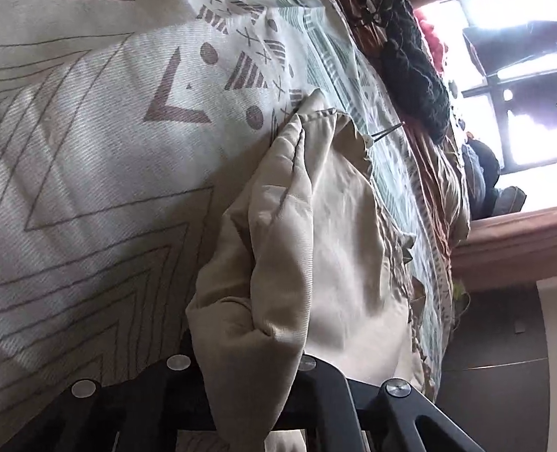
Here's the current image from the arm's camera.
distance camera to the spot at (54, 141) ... 7.1 cm
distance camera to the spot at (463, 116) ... 193.8 cm
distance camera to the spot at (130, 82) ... 9.8 cm
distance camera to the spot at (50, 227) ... 6.8 cm
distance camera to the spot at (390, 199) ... 50.6 cm
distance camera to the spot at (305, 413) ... 7.0 cm
